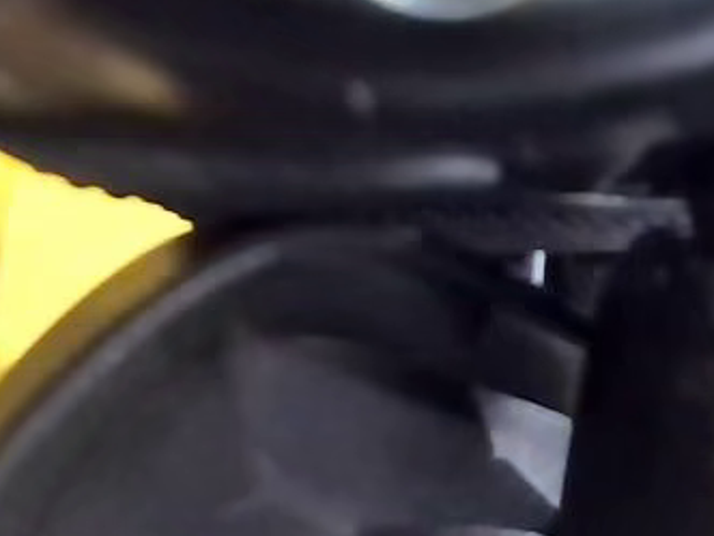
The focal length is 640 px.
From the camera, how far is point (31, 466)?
6.6 cm

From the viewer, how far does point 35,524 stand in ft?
0.228

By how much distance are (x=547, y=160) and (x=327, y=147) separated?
1.8cm

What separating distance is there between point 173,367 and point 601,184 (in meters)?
0.047

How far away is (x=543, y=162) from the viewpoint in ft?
0.172

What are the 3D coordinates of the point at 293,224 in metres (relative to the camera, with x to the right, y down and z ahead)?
(-0.006, -0.004, 0.067)

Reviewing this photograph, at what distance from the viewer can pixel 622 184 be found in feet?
0.176

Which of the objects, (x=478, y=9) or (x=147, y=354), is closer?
(x=478, y=9)

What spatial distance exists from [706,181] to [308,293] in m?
0.040

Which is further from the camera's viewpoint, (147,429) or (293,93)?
(147,429)

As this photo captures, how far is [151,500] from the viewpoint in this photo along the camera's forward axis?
7.6cm

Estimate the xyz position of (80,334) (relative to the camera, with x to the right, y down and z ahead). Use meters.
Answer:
(-0.027, 0.007, 0.067)

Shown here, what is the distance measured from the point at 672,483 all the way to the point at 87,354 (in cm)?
5.5

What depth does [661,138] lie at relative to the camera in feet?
0.160

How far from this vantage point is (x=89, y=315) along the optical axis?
0.226 feet

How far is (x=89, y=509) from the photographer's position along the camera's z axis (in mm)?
73

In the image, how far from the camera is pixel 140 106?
5.6 cm

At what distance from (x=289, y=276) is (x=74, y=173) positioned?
0.021 m

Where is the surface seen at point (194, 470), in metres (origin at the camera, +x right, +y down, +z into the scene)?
(-0.019, 0.024, 0.077)

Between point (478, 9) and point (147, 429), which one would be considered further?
point (147, 429)
